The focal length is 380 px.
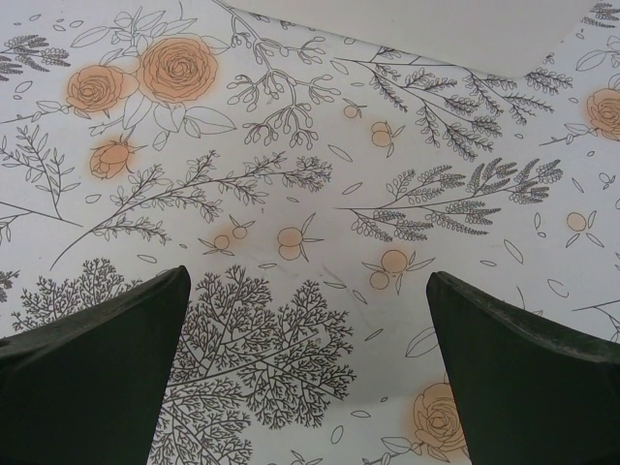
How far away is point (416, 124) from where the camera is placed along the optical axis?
18.8 cm

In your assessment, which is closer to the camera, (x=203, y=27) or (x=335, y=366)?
(x=335, y=366)

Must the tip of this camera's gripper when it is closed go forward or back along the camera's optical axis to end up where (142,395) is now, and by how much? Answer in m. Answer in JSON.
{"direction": "back", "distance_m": 0.039}

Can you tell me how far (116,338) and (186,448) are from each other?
80 millimetres

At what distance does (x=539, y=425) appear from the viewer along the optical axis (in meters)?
0.077

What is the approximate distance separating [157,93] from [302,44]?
7.8 centimetres

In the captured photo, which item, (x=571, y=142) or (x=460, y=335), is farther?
(x=571, y=142)

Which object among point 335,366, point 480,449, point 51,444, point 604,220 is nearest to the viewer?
point 51,444

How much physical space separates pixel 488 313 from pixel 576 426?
1.38 inches

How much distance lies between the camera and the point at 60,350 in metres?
0.074

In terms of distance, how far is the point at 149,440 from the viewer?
115 millimetres

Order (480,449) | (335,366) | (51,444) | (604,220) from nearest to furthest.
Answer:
(51,444) < (480,449) < (335,366) < (604,220)

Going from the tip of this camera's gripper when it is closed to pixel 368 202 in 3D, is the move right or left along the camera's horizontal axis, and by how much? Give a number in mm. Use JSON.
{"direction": "right", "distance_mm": 28}

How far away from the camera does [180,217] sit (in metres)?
0.172

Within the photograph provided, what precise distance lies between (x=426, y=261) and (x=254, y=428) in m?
0.102

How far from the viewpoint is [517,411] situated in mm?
85

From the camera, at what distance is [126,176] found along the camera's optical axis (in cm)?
17.6

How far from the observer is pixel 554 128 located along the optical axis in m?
0.191

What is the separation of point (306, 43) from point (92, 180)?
125mm

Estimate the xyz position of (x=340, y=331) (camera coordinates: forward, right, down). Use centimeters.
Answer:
(16.3, 1.2, 4.3)

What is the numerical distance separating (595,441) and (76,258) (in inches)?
7.25

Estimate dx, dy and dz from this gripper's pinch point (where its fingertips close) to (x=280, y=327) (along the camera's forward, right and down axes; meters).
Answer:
(0.013, -0.012, 0.022)

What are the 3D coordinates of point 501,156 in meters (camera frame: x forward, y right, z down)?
(0.186, 0.093, -0.037)

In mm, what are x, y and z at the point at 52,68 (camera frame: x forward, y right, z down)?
(188, -129, -81)

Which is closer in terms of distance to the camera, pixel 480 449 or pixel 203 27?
pixel 480 449

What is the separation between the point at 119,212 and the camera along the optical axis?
172 millimetres

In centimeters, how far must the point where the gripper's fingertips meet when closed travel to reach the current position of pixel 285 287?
2.0
